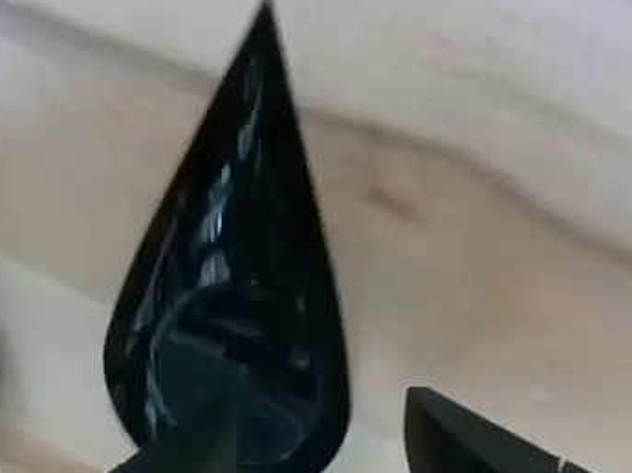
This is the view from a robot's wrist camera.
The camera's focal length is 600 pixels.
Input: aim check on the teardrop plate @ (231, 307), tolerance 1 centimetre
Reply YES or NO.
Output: NO.
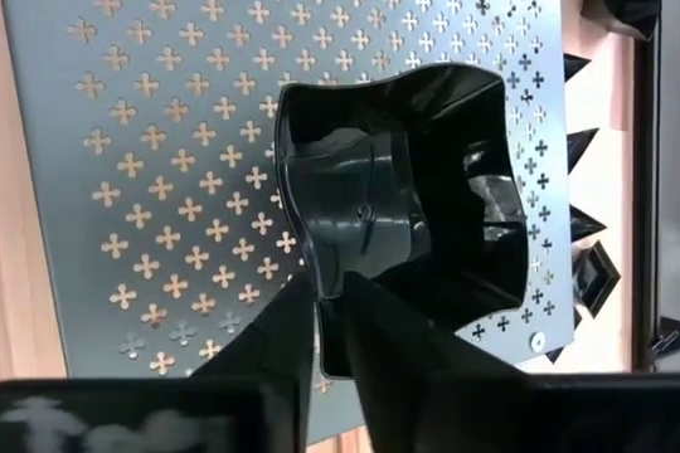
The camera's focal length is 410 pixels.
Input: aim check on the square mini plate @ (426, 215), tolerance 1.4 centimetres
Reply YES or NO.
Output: NO.
